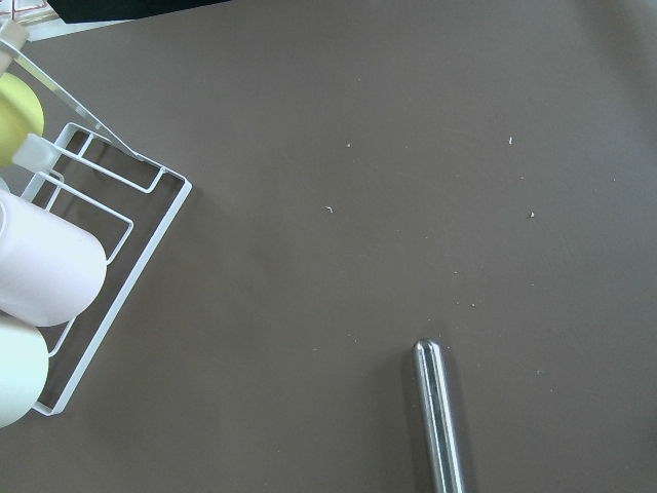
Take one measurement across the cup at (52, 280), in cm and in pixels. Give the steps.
Physical span ≈ 7.7 cm
Edges: (52, 214), (52, 325)
Span in the image = 325 − 214 = 111 px
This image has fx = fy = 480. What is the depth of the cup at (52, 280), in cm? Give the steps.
Depth = focal length × physical span ÷ span in the image = 480 × 7.7 ÷ 111 = 33.3 cm
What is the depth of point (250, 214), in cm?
41.6
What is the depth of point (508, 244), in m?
0.405
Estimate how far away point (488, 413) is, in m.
0.379
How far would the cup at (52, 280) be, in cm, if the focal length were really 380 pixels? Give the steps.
Depth = focal length × physical span ÷ span in the image = 380 × 7.7 ÷ 111 = 26.4 cm
